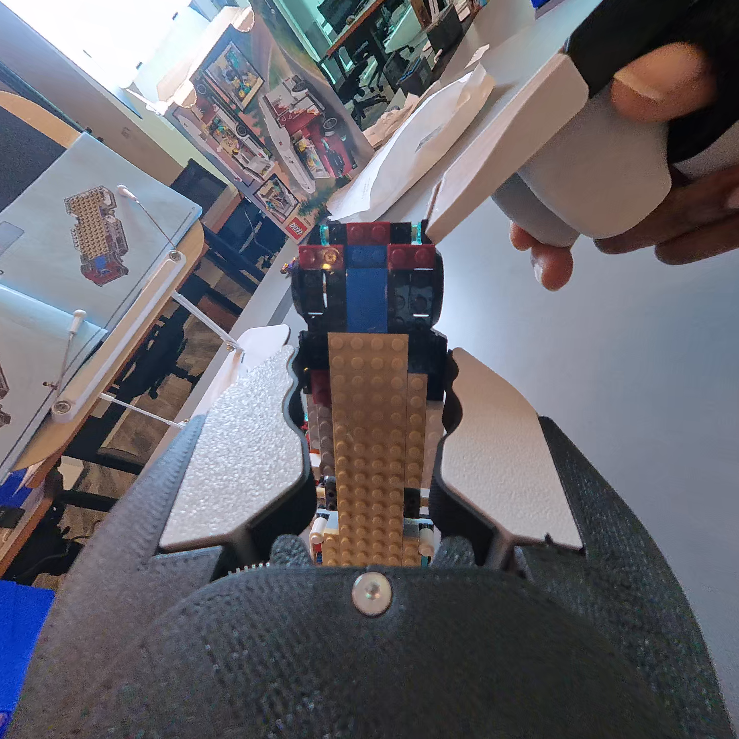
Prompt: Depth estimate for the long toy-brick model at (370, 404), please. (Unit: inches) Just the number.
Response: 5

Prompt: Find the real distance, not the image one, between the spot at pixel (161, 133) and the long toy-brick model at (370, 404). (Unit: inches) Just the number.
Response: 185

Prompt: Distance between the grey table at (614, 404) and the spot at pixel (576, 138) please
(Unit: inches) Just the number.
Response: 5

Prompt: Work out how far the grey table at (614, 404) is from the camera's viewpoint. (Unit: inches) Just the number.
Response: 7

